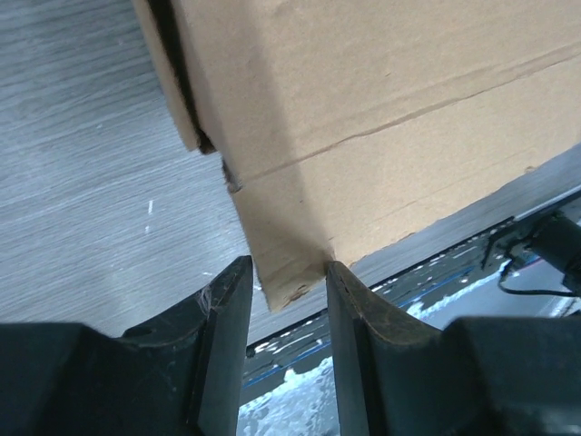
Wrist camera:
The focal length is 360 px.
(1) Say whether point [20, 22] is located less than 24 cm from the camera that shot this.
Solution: Yes
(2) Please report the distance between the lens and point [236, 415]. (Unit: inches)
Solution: Looks like 4.4 in.
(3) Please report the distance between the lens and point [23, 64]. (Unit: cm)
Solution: About 15.3 cm from the camera.
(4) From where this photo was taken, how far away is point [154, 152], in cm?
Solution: Estimated at 20.1 cm.
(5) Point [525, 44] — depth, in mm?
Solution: I'd say 133 mm.
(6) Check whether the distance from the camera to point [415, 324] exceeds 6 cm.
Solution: Yes
